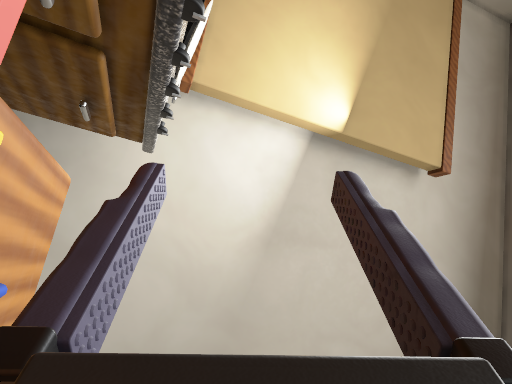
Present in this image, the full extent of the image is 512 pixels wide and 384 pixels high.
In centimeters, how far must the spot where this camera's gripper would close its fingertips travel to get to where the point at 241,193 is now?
140.7

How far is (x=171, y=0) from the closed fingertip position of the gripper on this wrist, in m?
0.387

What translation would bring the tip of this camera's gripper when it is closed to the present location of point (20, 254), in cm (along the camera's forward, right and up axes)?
(28.2, -30.5, -8.6)

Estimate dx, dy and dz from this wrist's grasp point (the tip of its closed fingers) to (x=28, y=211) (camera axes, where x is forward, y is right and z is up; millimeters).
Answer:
(268, -285, -29)

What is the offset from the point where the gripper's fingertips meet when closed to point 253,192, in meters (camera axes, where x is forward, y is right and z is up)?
(1.425, -0.009, -0.007)

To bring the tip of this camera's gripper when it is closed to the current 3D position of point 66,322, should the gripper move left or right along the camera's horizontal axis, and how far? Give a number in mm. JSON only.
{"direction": "left", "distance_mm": 40}

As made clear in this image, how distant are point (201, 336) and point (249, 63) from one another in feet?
3.824

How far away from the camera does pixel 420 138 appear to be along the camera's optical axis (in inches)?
68.80

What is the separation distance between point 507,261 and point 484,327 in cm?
245.2

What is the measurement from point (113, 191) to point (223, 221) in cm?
47.0

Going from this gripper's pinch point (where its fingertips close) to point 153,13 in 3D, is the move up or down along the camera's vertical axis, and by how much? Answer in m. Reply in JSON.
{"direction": "up", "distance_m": 0.260}

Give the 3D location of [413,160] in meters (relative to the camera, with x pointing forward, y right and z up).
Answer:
(1.741, 0.794, 0.159)

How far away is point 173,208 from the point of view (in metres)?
1.461

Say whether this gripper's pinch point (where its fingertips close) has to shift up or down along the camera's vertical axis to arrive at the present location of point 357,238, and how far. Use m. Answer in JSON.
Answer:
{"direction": "down", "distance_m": 0.023}

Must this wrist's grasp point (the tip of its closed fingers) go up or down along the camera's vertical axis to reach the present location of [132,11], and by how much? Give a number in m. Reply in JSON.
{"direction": "up", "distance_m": 0.265}

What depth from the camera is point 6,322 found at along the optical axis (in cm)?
46.9

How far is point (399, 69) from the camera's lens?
177.0 centimetres

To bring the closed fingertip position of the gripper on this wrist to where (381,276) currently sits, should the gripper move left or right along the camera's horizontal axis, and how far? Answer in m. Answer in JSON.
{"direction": "right", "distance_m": 0.042}

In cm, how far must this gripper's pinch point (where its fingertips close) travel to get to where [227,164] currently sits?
141.4

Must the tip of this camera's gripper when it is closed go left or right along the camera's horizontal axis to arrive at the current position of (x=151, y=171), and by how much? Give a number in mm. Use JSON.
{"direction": "left", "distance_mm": 43}
